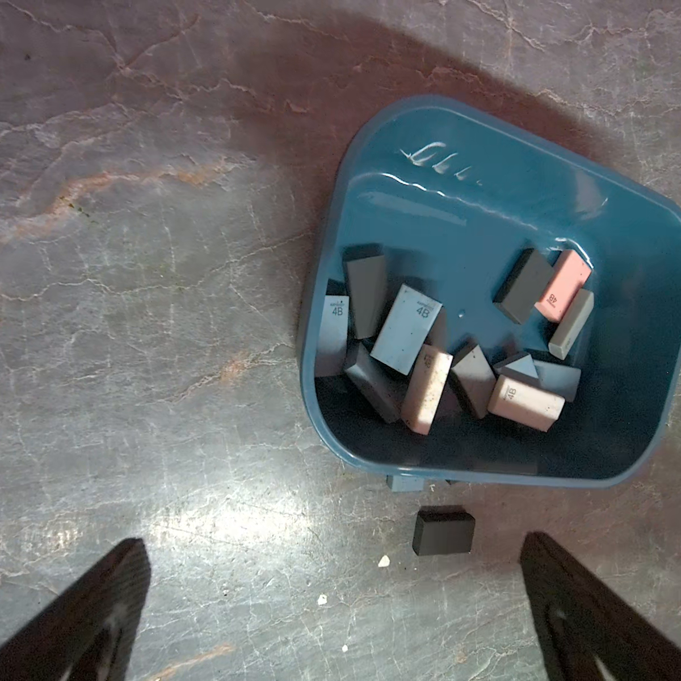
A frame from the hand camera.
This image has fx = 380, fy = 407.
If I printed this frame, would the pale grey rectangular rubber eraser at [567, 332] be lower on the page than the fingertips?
No.
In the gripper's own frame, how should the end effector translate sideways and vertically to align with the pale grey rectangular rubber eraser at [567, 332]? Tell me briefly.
You'd move 16.5 cm to the right and 3.0 cm down.
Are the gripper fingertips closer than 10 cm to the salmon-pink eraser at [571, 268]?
no
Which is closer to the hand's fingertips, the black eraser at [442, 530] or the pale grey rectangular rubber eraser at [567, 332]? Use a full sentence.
Given the black eraser at [442, 530] and the pale grey rectangular rubber eraser at [567, 332], the closer one to the gripper is the black eraser.
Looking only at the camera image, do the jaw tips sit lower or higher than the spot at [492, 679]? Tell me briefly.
The jaw tips are higher in the camera image.
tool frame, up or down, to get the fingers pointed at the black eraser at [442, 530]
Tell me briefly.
The gripper should go down.
